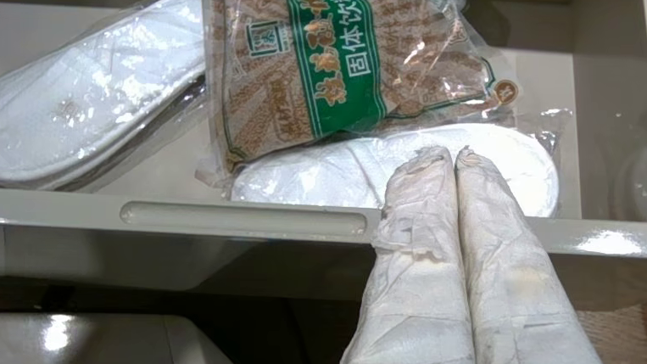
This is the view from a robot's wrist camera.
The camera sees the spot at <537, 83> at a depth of 0.497 metres.
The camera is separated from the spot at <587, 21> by 0.465 metres.
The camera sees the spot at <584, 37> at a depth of 0.469 metres.
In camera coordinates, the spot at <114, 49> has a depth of 0.507 metres.
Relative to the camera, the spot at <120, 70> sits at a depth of 0.499 metres.
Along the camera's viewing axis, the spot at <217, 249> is 0.281 metres out.
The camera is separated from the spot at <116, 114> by 0.490 metres.
